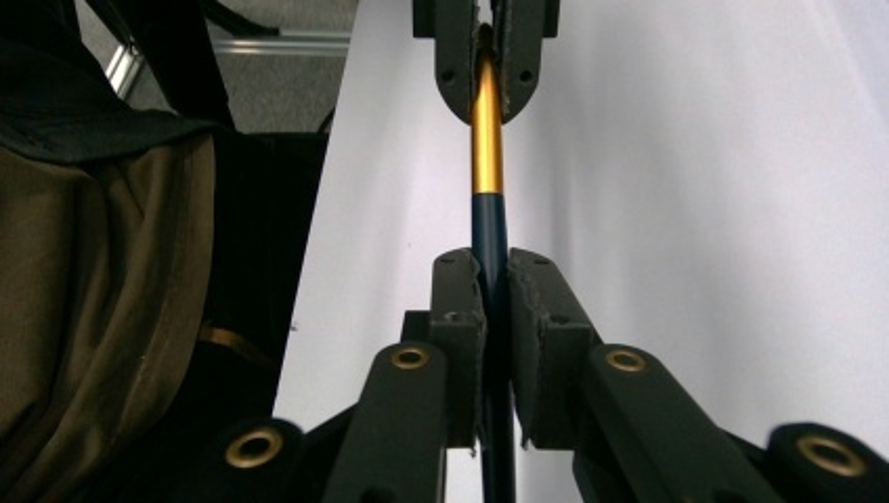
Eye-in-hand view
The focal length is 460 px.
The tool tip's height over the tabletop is 2.8 in.
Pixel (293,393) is 0.0 in above the tabletop.
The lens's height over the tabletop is 6.9 in.
